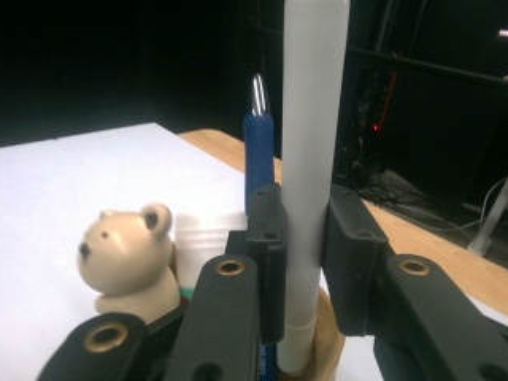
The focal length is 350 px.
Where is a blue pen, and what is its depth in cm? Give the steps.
Location: (257, 123)
Edge pixels: (245, 142), (272, 142)
Apparent span = 272 − 245 = 27 px
Real span ≈ 1.0 cm
Distance = focal length × real span ÷ apparent span = 350 × 1.0 ÷ 27 = 13.0 cm
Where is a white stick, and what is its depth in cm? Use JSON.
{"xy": [316, 18], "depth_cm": 6.9}
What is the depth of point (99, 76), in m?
0.99
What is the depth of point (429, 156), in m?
1.67
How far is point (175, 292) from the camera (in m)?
0.11
